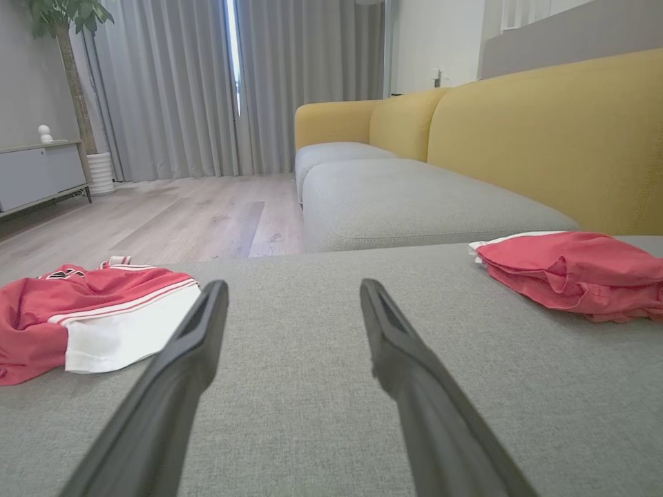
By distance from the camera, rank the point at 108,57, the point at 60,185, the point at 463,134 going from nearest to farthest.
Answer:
1. the point at 463,134
2. the point at 60,185
3. the point at 108,57

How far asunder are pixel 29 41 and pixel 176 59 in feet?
4.003

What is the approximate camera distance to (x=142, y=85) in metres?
3.238

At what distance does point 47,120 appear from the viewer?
2505 mm

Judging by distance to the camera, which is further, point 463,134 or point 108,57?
point 108,57

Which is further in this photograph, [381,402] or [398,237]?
[398,237]

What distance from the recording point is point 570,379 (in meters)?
0.252

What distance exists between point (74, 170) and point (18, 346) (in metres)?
2.789

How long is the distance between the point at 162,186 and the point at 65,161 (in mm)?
921

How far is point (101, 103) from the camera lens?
126.89 inches

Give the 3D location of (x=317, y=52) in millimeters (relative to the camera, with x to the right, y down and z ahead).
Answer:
(-142, -1921, 3382)

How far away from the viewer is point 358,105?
279.2cm

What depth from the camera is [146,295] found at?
1.180ft

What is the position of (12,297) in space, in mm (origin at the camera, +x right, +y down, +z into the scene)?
(-280, 43, 259)

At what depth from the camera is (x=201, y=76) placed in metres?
3.303

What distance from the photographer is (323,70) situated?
3.444 meters

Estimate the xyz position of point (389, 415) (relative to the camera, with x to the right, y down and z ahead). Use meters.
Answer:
(0.038, 0.110, 0.222)

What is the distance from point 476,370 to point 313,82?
3.667 m

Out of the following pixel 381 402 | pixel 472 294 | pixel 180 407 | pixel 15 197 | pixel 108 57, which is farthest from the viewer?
pixel 108 57

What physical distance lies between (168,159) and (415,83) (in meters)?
2.529

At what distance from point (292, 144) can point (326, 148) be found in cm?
145.8

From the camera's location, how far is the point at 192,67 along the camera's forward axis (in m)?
3.264
